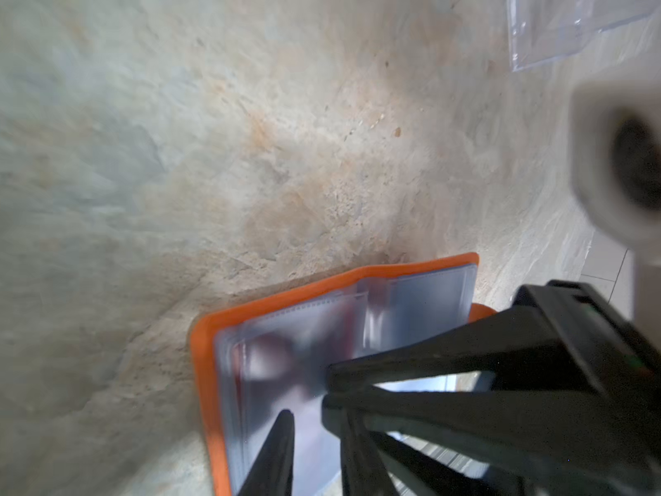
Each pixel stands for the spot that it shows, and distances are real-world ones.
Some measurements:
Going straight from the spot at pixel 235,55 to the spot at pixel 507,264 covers 0.275 m.
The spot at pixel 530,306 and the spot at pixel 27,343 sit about 0.150 m from each other.
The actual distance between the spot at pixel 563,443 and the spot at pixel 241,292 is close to 0.093 m.
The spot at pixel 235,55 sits 0.078 m from the camera.
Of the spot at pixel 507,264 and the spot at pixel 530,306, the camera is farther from the spot at pixel 507,264.
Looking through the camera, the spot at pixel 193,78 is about 0.072 m away.
